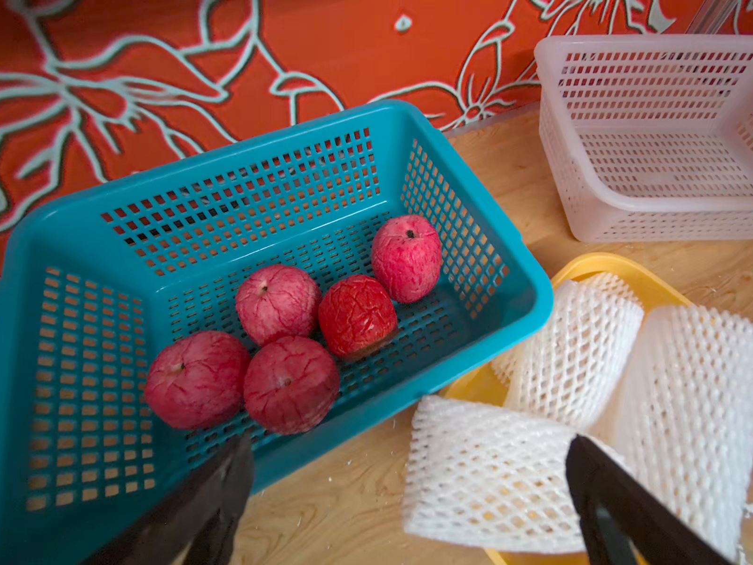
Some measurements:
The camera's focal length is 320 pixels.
Camera view: the bare round red-pink apple at pixel 196,377 left or right of the gripper?
Options: right | left
Answer: left
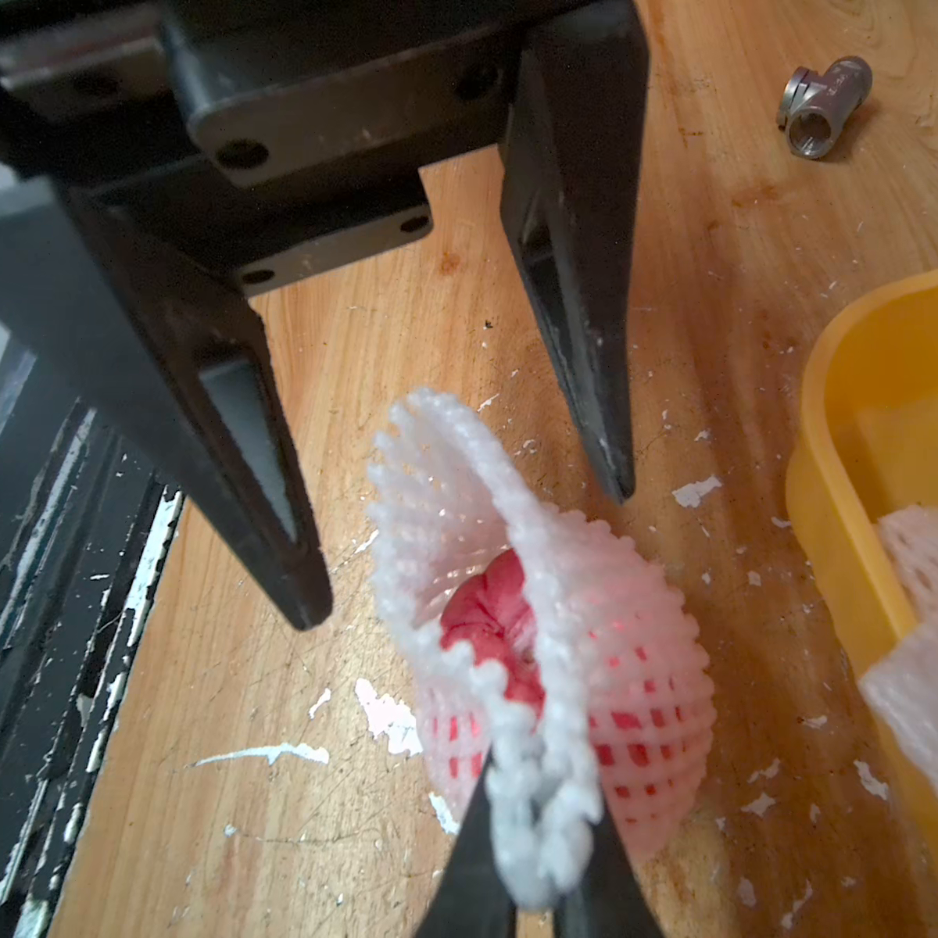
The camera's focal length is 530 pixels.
Camera view: the small metal fitting left or right of the gripper?
Options: right | left
Answer: right
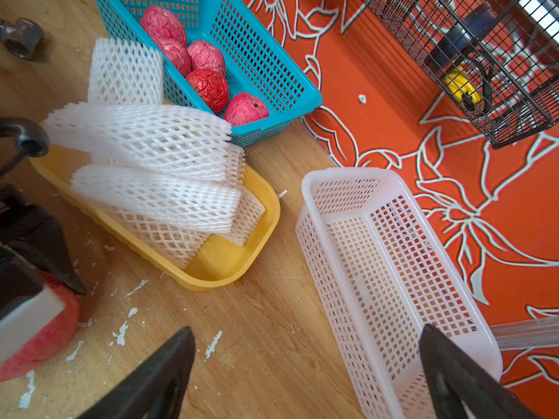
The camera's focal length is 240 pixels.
Camera view: the white basket at pixel 386,277 left or right of the gripper?
Options: left | right
Answer: right
